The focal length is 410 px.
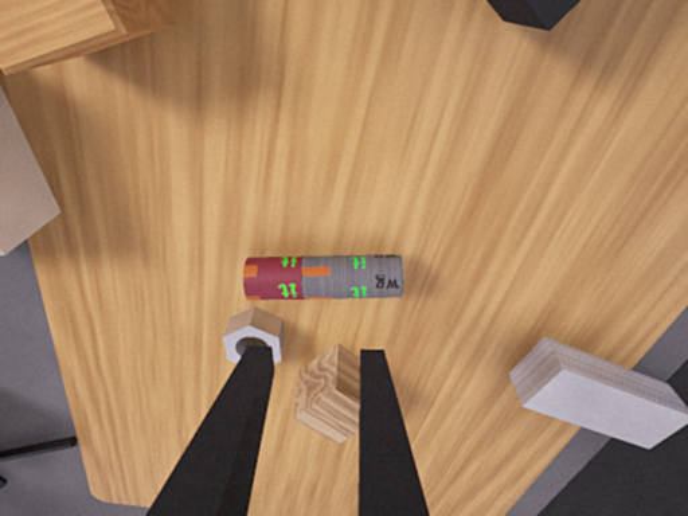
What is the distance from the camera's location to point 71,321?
0.663 feet

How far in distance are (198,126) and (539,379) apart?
18.7 cm

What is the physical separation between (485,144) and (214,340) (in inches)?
6.13

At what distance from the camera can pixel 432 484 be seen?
279 millimetres

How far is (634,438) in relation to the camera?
0.213m

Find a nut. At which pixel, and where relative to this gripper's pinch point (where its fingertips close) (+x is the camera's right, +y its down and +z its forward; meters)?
[255, 327], offset (-0.032, 0.003, 0.071)

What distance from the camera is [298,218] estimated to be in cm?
16.9

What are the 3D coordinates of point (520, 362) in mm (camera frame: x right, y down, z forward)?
(92, 54, 212)

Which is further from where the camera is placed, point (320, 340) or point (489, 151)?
point (320, 340)

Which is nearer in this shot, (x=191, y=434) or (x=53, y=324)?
(x=53, y=324)

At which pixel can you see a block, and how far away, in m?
(329, 394), 0.184 m

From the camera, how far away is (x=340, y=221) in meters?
0.169

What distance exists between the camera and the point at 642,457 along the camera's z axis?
137.6cm

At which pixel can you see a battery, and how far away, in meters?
(323,277), 0.164 meters

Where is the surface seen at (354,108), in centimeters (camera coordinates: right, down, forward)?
(0.4, -5.3, 14.4)

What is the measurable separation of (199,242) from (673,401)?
24.4 centimetres

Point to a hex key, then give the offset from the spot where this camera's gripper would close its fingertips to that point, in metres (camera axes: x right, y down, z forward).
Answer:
(34, 450), offset (-0.185, 0.092, 0.141)

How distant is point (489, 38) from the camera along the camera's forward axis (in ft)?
0.432

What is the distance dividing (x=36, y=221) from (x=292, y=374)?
0.134m

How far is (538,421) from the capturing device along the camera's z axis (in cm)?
23.9

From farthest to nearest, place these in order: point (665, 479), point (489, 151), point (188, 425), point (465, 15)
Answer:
point (665, 479) → point (188, 425) → point (489, 151) → point (465, 15)
